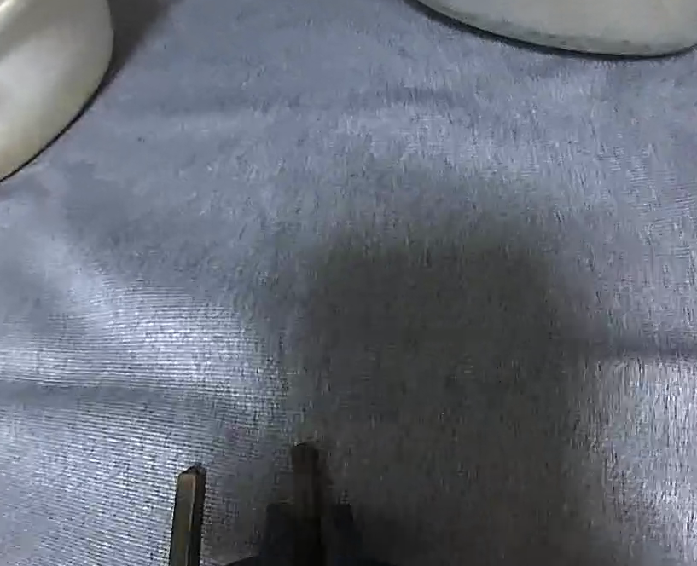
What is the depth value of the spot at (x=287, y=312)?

Estimated at 15.2 cm.

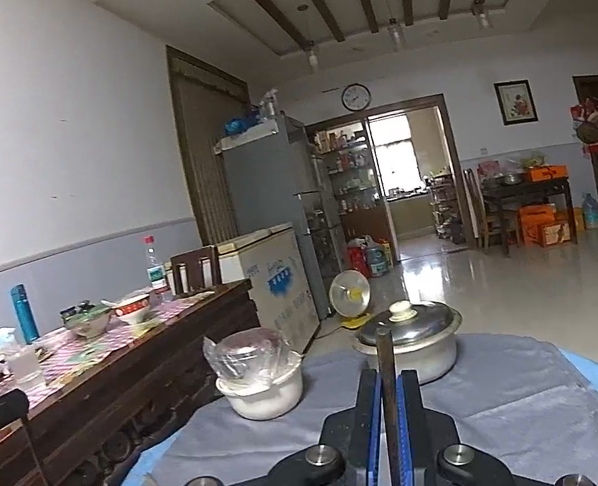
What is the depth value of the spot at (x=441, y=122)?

Estimated at 459.7 cm.

